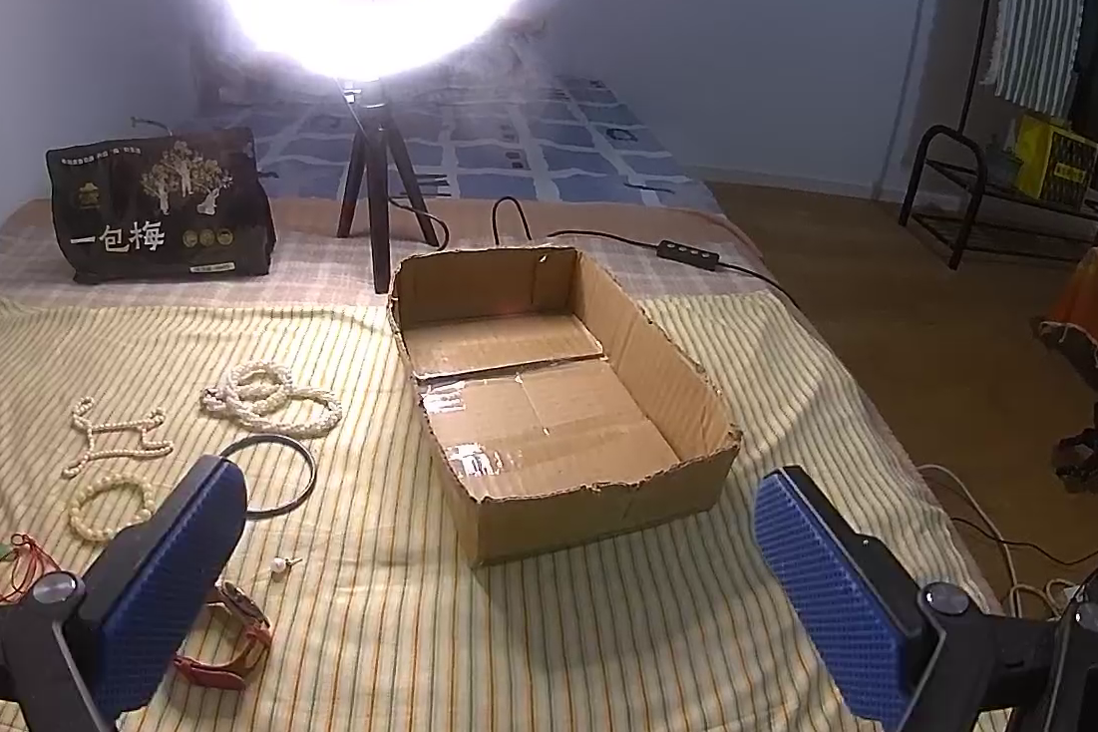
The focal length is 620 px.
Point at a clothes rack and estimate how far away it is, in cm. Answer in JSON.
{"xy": [964, 225], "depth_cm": 144.5}
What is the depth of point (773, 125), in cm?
189.0
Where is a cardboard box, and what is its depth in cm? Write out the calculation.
Location: (576, 428)
Edge pixels: (429, 423), (675, 346)
Span in pixels = sqrt((675 - 429)**2 + (423 - 346)**2) = 258 px
Real span ~ 18.0 cm
Distance = focal length * real span / span in pixels = 620 * 18.0 / 258 = 43.3 cm
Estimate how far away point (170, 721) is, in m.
0.211
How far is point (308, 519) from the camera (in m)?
0.339
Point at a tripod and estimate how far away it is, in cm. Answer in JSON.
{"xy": [377, 145], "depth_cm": 57.4}
